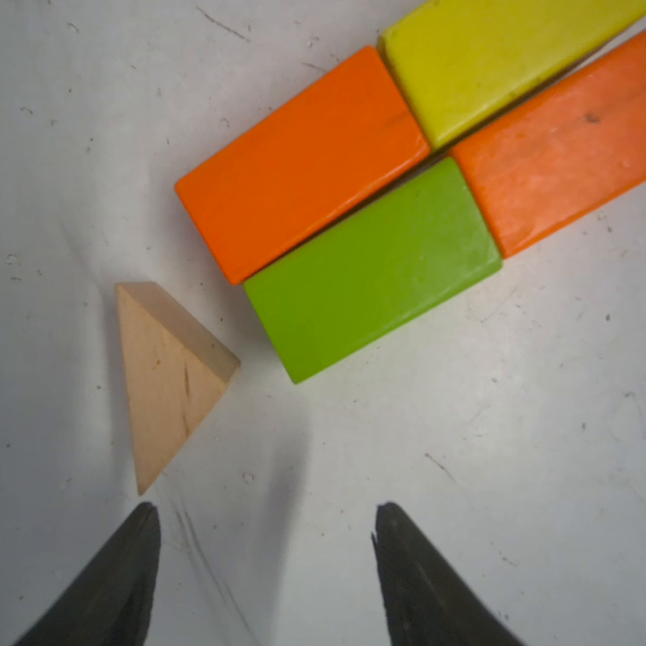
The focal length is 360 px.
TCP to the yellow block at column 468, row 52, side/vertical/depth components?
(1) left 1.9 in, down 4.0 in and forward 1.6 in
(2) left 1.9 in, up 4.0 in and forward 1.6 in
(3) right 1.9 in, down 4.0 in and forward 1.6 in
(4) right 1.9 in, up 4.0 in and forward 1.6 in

4

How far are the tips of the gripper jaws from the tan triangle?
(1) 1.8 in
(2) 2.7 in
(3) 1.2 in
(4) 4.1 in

1

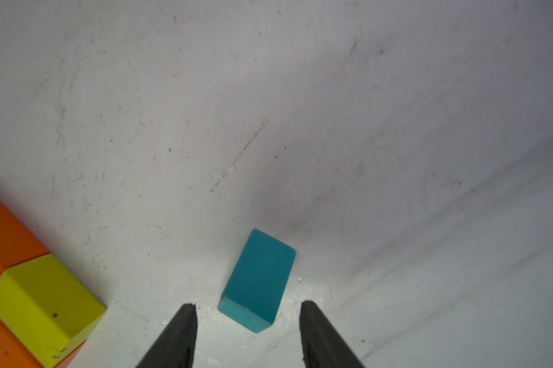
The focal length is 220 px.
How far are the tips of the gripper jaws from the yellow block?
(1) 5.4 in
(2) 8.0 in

1

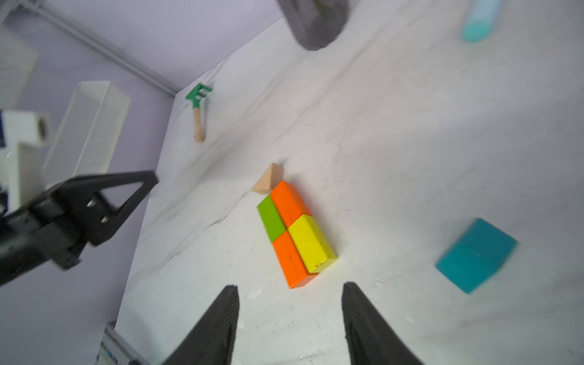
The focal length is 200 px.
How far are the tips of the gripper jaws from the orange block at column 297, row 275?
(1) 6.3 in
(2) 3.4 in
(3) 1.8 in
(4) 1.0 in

1

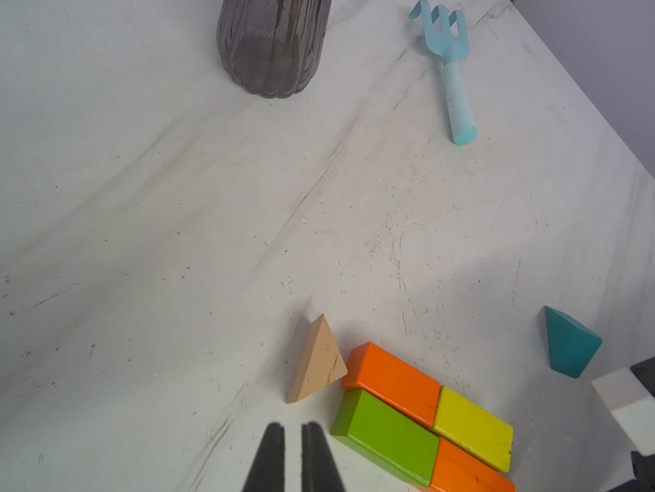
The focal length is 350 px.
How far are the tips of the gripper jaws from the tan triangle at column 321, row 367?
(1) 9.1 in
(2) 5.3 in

2

